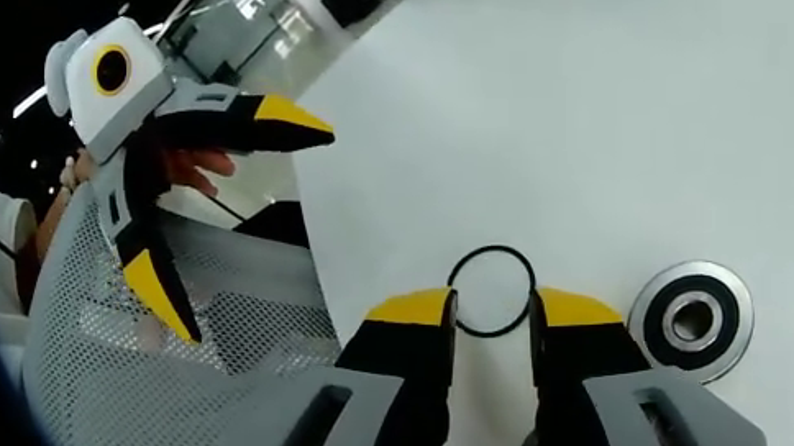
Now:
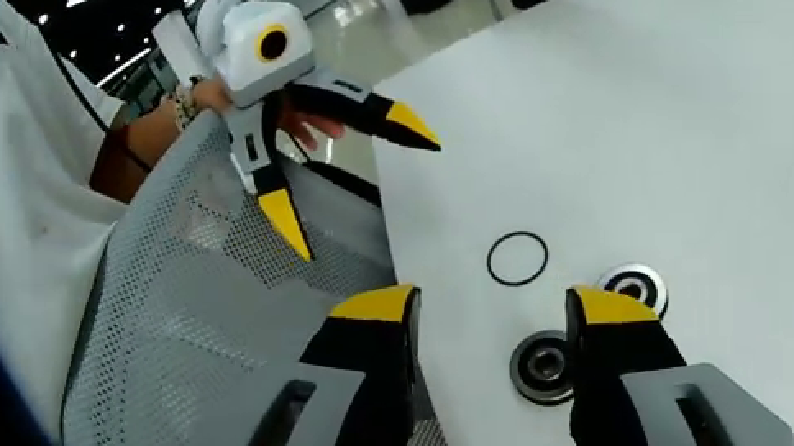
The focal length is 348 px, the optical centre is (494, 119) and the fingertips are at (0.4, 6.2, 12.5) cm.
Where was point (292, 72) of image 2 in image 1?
[148, 102]
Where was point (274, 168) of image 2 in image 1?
[140, 227]
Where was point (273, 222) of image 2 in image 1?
[141, 297]
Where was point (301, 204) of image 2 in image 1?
[184, 265]
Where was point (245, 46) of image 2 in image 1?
[81, 83]
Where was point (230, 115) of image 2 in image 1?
[96, 178]
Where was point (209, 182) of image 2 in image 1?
[95, 270]
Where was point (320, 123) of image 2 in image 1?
[206, 160]
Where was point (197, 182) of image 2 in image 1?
[86, 274]
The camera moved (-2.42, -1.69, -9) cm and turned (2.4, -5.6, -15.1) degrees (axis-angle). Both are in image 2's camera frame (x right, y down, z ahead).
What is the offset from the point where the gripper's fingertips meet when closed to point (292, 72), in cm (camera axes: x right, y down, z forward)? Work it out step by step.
Match in image 1: (148, 102)
Lens distortion: too large to triangulate
Depth ≈ 23.0 cm
Right of the camera ≈ -15.2 cm
Down from the camera ≈ -3.5 cm
From the fingertips = (right, down, depth) - fingertips = (-15.2, -3.5, 23.0) - (0.4, 6.2, 12.5) = (-15.6, -9.7, 10.5) cm
Between the fingers? no
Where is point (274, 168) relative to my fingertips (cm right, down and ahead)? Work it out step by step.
Match in image 1: (140, 227)
Lens distortion: too large to triangulate
Depth ≈ 19.2 cm
Right of the camera ≈ -14.2 cm
Down from the camera ≈ 3.2 cm
From the fingertips = (right, down, depth) - fingertips = (-14.2, 3.2, 19.2) - (0.4, 6.2, 12.5) = (-14.6, -3.0, 6.7) cm
Between the fingers? no
